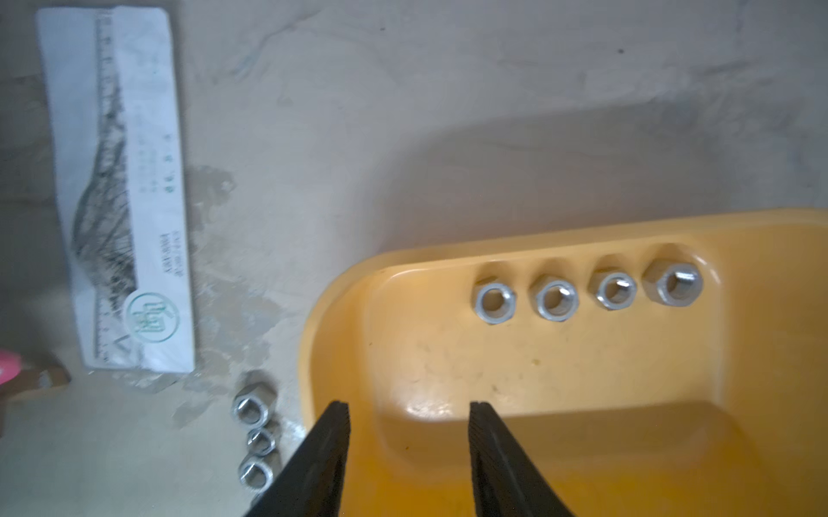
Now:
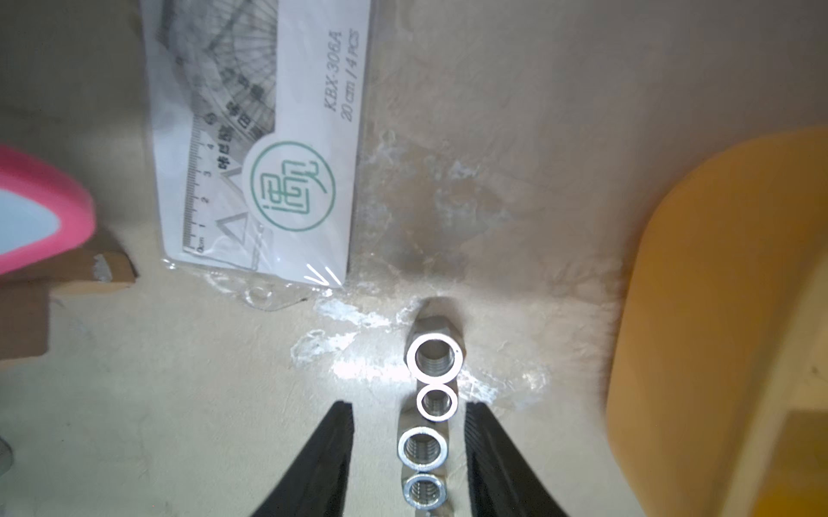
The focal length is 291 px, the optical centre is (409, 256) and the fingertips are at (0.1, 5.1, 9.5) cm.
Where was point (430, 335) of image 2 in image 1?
[245, 397]
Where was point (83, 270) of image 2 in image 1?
[32, 383]
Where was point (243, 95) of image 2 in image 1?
[120, 271]
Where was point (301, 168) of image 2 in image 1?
[155, 306]
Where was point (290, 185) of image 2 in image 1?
[150, 316]
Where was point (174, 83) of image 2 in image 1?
[82, 270]
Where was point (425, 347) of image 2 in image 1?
[248, 405]
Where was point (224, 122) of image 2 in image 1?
[112, 285]
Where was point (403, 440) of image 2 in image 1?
[244, 471]
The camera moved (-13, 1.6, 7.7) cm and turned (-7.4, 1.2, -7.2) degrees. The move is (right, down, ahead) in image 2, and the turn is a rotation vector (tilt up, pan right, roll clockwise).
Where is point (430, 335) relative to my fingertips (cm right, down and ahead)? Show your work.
Same point in image 1: (245, 397)
Lens distortion: small
Without the rotation = (245, 397) rotated by (7.4, -1.2, 7.2) degrees = (231, 334)
Shift in x = 231 - 430 = -199 px
Pixels from centre = 231 - 409 = -178 px
Depth = (focal length × move right - pixels from centre × move ahead) / shift = (291 × (-13) - (-178) × 7.7) / (-199) = (-3783 - (-1370.6)) / (-199) = -2412.4 / (-199) = 12.1 cm
Right of the camera ≈ 0.9 cm
Down from the camera ≈ 3.0 cm
Offset = (right, down, depth) - fingertips = (0.9, 3.0, 12.1) - (0.1, 5.1, 9.5) = (0.8, -2.1, 2.6) cm
If I closed now, would that point be between the fingertips? no
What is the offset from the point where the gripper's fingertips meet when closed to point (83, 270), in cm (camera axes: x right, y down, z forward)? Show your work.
Same point in image 1: (32, 383)
Lens distortion: small
Without the rotation = (32, 383) rotated by (7.4, -1.2, 7.2) degrees = (19, 296)
Shift in x = 19 - 83 = -64 px
Pixels from centre = 19 - 409 = -390 px
Depth = (focal length × move right - pixels from centre × move ahead) / shift = (291 × (-13) - (-390) × 7.7) / (-64) = (-3783 - (-3003)) / (-64) = -780 / (-64) = 12.2 cm
Right of the camera = (x - centre x) × depth / focal length = (83 - 409) × 12.2 / 291 = -13.7 cm
Down from the camera = (y - centre y) × depth / focal length = (270 - 256) × 12.2 / 291 = 0.6 cm
Offset = (right, down, depth) - fingertips = (-13.7, 0.6, 12.2) - (0.1, 5.1, 9.5) = (-13.8, -4.5, 2.7) cm
If I closed now, would that point be between the fingertips? no
